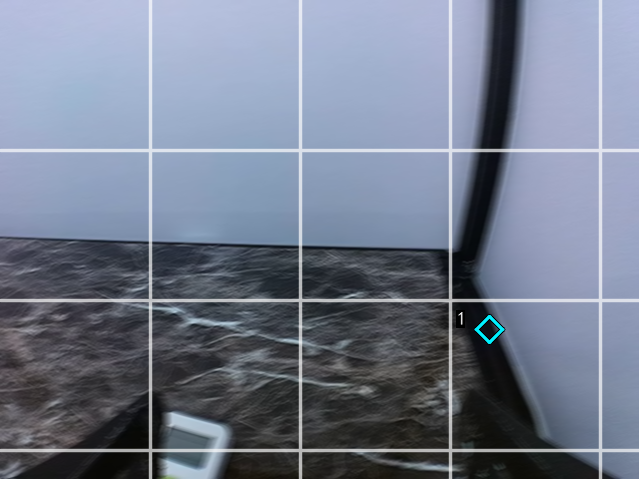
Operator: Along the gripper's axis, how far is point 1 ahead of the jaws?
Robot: It's 211 millimeters.
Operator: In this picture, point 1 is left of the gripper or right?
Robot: That's right.
